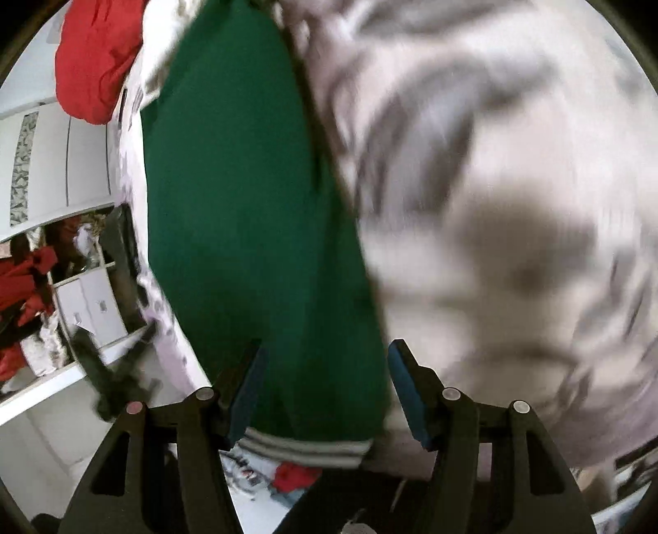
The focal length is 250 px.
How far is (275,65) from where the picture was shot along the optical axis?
160 millimetres

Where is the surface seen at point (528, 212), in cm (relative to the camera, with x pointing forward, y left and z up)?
(11.7, -12.0, 3.8)

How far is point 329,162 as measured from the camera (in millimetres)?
175

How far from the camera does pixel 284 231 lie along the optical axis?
0.20 m

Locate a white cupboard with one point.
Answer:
(62,143)

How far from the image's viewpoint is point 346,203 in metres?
0.18

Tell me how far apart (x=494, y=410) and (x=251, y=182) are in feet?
0.73

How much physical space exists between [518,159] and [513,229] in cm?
4.4

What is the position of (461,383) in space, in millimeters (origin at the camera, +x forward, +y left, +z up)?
(168, -102, -83)

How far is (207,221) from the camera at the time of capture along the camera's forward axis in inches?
9.30

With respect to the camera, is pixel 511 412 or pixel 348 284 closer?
pixel 511 412

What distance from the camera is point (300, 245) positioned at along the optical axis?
0.20 m

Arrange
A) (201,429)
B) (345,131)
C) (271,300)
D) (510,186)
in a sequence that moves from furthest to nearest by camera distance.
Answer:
(271,300) → (345,131) → (510,186) → (201,429)

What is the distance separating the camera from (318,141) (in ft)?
0.57

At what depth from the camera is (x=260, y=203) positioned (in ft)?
0.67

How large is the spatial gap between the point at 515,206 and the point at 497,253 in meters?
0.03

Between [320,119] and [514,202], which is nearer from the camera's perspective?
[514,202]

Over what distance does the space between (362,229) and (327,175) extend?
0.159ft
